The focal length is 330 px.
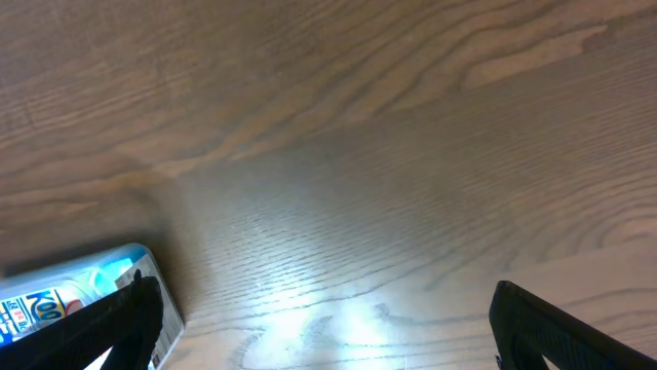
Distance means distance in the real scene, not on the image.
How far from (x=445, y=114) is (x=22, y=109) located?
392 mm

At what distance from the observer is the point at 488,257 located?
0.319 meters

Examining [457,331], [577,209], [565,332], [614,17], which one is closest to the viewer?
[565,332]

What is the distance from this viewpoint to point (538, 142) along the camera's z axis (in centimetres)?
29.3

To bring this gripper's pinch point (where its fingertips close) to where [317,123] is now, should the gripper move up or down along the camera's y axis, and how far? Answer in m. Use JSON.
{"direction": "up", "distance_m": 0.088}

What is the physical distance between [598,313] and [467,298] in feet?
0.425

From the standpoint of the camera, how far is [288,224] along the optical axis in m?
0.322

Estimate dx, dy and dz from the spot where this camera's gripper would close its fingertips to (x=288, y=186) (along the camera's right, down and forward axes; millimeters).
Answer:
(-34, -32, 219)

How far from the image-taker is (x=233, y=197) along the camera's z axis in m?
0.319

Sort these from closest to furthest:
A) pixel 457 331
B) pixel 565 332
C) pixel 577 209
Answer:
1. pixel 565 332
2. pixel 577 209
3. pixel 457 331

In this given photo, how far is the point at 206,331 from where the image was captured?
1.160 feet

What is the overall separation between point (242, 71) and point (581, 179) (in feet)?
1.045

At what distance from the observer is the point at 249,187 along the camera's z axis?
31.6 centimetres

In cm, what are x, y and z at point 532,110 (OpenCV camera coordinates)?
(18.0, -6.3, 28.7)

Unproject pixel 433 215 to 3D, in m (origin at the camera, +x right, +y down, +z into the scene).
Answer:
(0.102, 0.030, 0.312)

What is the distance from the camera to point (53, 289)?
31.2cm

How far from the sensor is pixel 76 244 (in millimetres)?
339

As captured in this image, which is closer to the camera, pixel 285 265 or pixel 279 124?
pixel 279 124

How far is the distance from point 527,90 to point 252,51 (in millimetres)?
240

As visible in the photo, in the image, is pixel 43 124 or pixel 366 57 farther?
pixel 43 124

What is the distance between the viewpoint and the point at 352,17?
27.9 cm

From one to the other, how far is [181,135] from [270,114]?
8.7 centimetres

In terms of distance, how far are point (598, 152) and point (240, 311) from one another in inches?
14.62

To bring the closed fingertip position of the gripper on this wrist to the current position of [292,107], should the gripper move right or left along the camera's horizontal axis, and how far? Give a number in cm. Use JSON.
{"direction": "left", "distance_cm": 3.0}

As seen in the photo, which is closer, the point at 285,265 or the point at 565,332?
the point at 565,332

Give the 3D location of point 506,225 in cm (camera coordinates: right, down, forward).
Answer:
(17.0, 3.9, 31.1)

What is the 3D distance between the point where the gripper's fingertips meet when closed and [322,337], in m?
0.282
